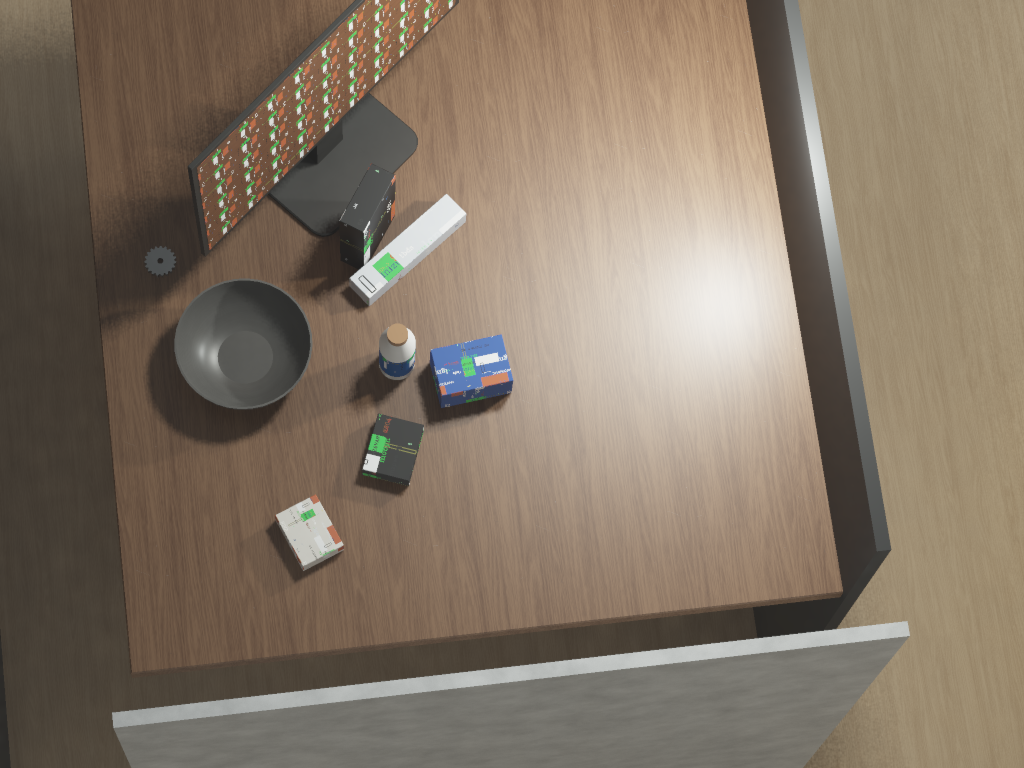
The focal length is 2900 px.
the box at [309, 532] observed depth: 4.11 m
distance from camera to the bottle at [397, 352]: 4.11 m
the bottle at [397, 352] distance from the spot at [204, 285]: 0.33 m
